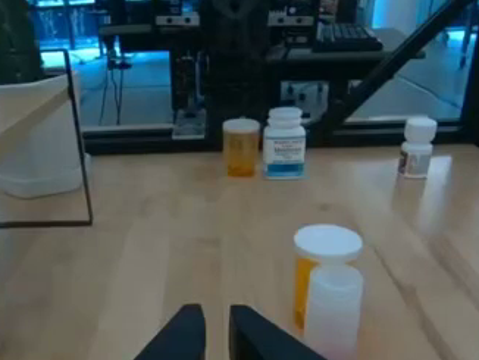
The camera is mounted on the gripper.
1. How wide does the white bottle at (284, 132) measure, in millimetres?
About 50 mm.
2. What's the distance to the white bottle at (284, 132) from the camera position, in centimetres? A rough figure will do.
About 57 cm.
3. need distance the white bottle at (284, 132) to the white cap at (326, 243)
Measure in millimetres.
About 291 mm.
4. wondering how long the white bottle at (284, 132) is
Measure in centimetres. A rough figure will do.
About 8 cm.
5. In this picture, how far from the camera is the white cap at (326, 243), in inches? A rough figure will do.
About 12 in.
